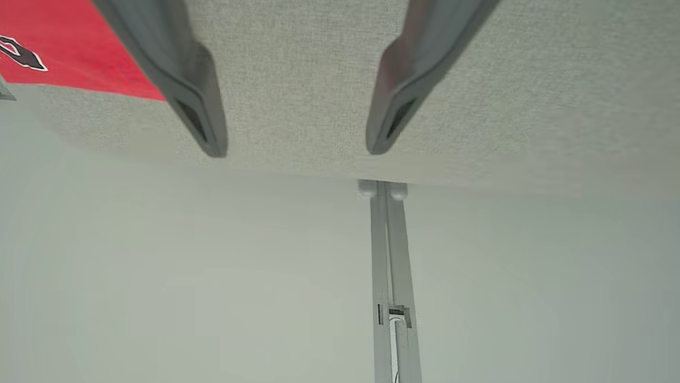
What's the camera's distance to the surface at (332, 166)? 0.443 m
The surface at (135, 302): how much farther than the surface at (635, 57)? 0.312 m
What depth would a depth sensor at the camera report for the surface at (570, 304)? 0.735 m
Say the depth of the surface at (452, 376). 0.634 m
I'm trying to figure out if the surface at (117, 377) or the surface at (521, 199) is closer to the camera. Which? the surface at (117, 377)
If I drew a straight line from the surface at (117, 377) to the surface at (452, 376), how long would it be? 0.562 m
